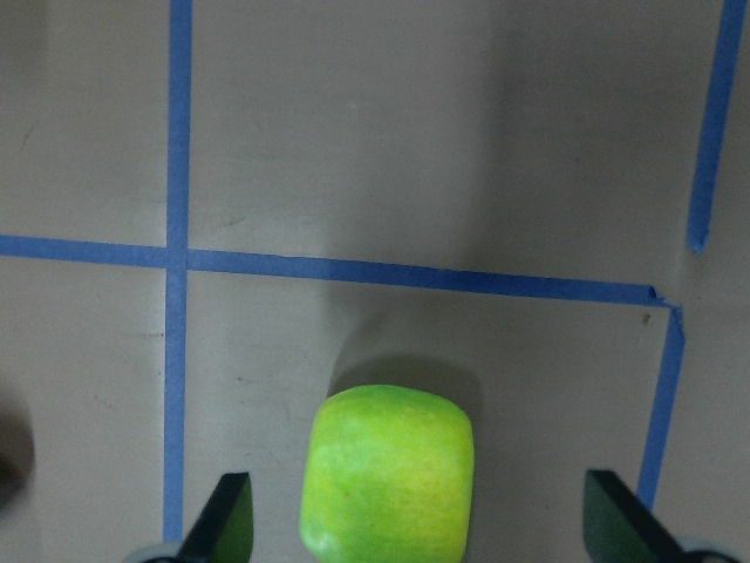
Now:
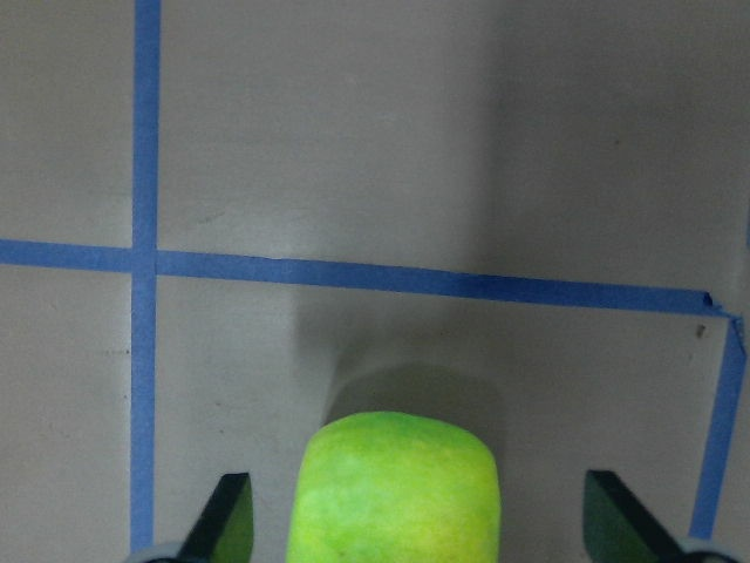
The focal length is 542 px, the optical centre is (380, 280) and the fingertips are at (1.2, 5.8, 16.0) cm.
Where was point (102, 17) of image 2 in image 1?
[141, 49]
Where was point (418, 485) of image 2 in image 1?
[407, 440]
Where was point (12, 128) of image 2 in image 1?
[63, 144]
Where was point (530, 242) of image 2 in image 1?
[505, 243]
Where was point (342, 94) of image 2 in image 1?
[346, 117]
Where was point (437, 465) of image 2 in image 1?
[423, 425]
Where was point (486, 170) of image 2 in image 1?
[470, 183]
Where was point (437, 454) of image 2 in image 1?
[423, 417]
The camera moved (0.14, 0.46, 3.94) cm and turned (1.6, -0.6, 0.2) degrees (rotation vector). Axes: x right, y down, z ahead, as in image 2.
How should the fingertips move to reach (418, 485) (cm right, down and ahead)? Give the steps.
Match in image 1: (407, 440)
Lens distortion: small
Corrected for the turn = (407, 440) rotated by (-1.6, 0.6, -0.2) degrees = (414, 457)
Parallax in y = 457 - 485 = -28 px
Pixels from centre = 457 - 280 = 177 px
Depth = (focal length × move down - pixels from centre × move ahead) / parallax = (542 × 0.46 - 177 × 3.94) / (-28) = (249.32 - 697.38) / (-28) = -448.06 / (-28) = 16.0 cm
Right of the camera = (x - centre x) × depth / focal length = (418 - 380) × 16.0 / 542 = 1.1 cm
Down from the camera = (y - centre y) × depth / focal length = (485 - 280) × 16.0 / 542 = 6.1 cm
Offset = (right, down, depth) - fingertips = (1.1, 6.1, 16.0) - (1.2, 5.8, 16.0) = (-0.1, 0.3, 0.0) cm
Between the fingers? yes
